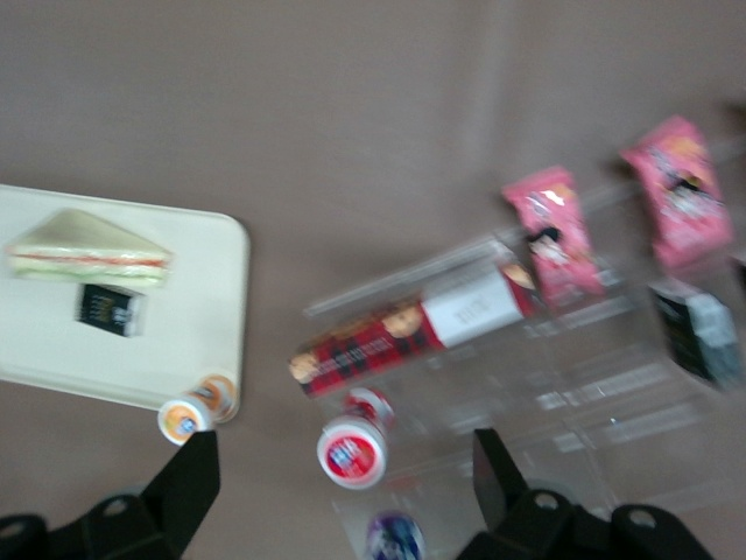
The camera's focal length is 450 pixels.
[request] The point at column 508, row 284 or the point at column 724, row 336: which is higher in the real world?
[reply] The point at column 724, row 336.
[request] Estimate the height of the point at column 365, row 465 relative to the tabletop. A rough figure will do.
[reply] 171 mm.
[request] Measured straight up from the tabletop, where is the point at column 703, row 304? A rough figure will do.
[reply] 143 mm.
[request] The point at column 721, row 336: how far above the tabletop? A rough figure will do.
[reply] 142 mm.
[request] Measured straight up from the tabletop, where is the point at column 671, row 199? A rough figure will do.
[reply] 66 mm.
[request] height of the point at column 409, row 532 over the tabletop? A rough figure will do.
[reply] 167 mm.
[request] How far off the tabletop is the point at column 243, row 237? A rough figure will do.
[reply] 0 mm.
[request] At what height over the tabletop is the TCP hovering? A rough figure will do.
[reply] 369 mm.
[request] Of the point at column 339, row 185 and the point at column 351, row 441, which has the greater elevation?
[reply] The point at column 351, row 441.
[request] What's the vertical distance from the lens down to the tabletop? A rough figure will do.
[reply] 510 mm.
